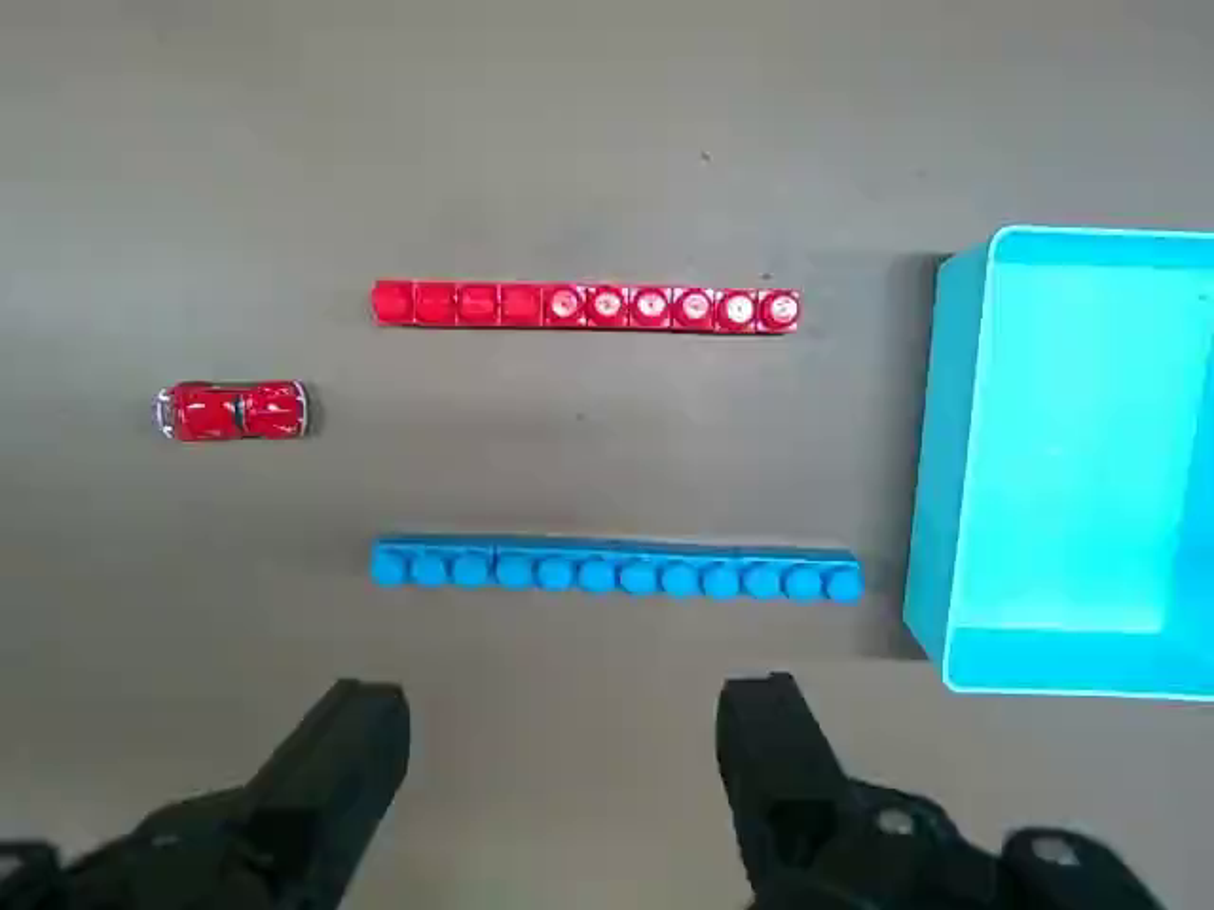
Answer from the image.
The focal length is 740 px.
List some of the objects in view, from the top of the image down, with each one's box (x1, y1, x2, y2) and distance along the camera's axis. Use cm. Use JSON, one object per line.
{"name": "blue plastic bin", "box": [905, 226, 1214, 700], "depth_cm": 59.0}
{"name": "red toy brick bar", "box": [370, 279, 800, 334], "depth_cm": 53.3}
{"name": "red toy car", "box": [154, 381, 309, 442], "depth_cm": 54.9}
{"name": "blue toy brick bar", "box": [370, 535, 863, 603], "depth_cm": 55.2}

